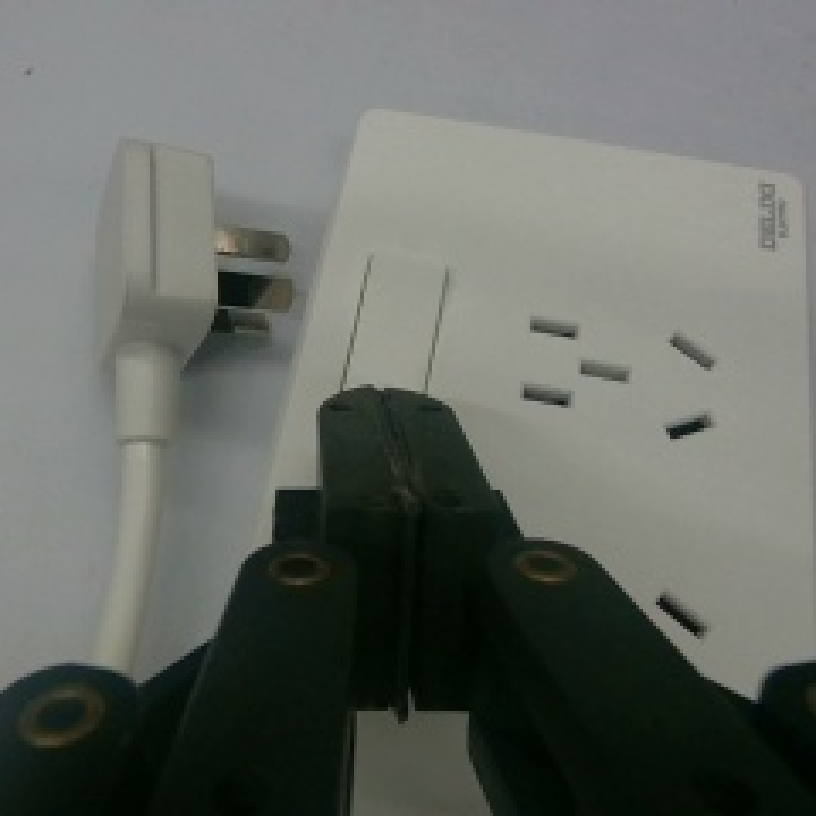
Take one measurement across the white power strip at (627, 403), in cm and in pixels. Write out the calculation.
Physical size ≈ 8.4 cm
Endpoints: (304, 335), (806, 442)
Apparent size = √((806 − 304)² + (442 − 335)²) = 513 px
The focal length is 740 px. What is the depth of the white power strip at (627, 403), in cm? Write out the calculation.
Depth = focal length × physical size / apparent size = 740 × 8.4 / 513 = 12.1 cm
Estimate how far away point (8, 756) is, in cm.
5.3
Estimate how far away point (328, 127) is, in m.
0.177
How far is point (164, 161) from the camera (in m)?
0.130
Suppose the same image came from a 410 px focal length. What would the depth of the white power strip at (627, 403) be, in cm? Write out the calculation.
Depth = focal length × physical size / apparent size = 410 × 8.4 / 513 = 6.7 cm
